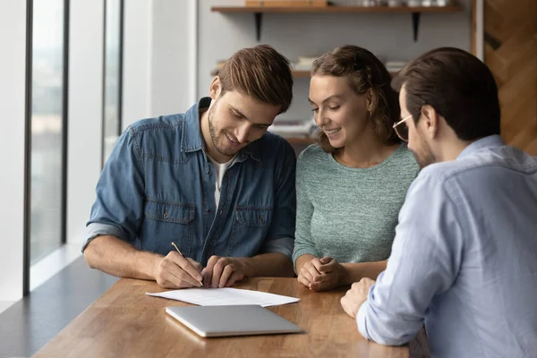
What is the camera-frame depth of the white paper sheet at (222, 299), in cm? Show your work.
Edges: (151, 296), (297, 298)
Actual span across the line of sight ≈ 35.8 cm
Span in the image = √((297 − 151)² + (298 − 296)²) = 146 px
Focal length ≈ 790 px
Depth = focal length × actual span / span in the image = 790 × 35.8 / 146 = 193.7 cm
